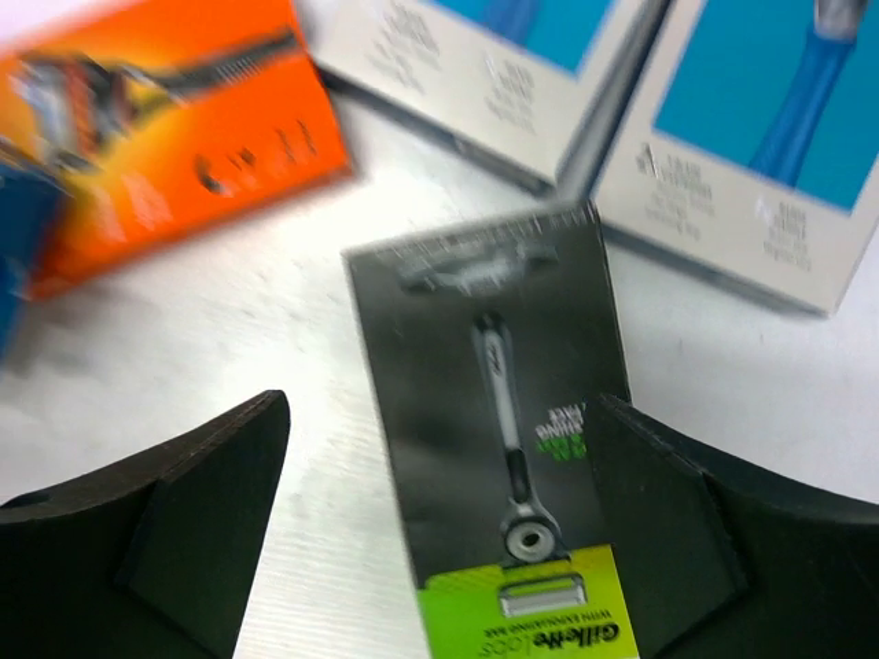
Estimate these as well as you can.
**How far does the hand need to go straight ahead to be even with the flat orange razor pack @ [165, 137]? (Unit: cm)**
13.0

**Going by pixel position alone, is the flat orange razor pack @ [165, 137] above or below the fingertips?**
above

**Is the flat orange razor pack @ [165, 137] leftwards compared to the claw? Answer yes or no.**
yes

